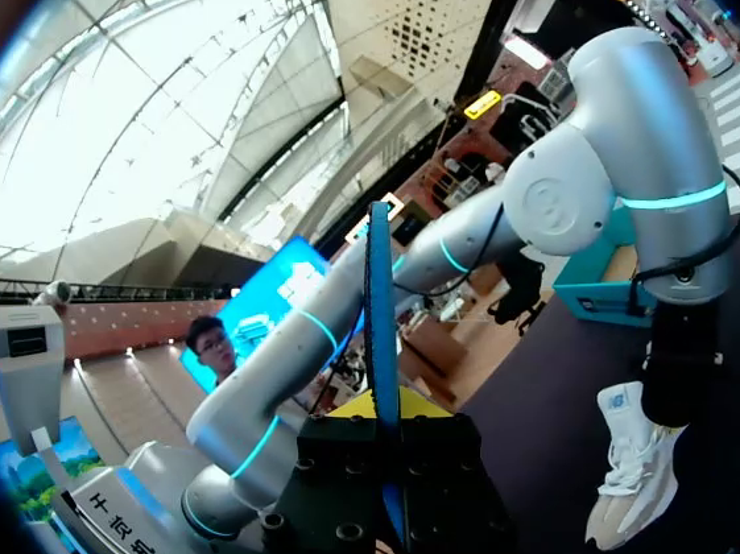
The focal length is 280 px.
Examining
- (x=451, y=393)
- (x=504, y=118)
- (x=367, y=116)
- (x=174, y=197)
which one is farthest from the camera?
(x=367, y=116)

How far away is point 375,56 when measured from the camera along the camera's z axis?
465.4 centimetres

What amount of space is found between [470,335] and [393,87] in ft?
18.06

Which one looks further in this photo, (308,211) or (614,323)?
(308,211)

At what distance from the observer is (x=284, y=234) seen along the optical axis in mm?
6402

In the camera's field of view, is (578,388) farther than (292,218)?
No

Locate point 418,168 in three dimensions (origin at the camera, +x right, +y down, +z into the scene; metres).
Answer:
(1.240, -2.861, 6.824)

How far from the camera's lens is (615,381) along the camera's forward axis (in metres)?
0.36

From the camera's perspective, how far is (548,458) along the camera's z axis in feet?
1.26

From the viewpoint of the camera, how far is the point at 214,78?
294.1cm

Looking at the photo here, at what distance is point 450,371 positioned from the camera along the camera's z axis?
9.836ft

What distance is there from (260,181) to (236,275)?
2.11m

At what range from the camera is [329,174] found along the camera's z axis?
6285 mm

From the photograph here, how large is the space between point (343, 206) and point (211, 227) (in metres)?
3.48

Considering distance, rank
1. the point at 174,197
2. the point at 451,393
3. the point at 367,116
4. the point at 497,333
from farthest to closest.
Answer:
the point at 367,116
the point at 174,197
the point at 497,333
the point at 451,393

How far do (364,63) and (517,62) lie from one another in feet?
10.86

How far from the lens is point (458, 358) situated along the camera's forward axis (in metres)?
3.04

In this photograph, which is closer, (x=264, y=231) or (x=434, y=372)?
(x=434, y=372)

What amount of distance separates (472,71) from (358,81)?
2567 mm

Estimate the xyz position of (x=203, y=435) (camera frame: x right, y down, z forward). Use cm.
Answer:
(-22.4, 20.5, 27.4)

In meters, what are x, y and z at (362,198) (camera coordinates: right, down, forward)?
(-0.222, -2.049, 7.079)

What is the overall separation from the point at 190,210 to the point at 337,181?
339.2 centimetres

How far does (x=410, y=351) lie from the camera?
2920mm
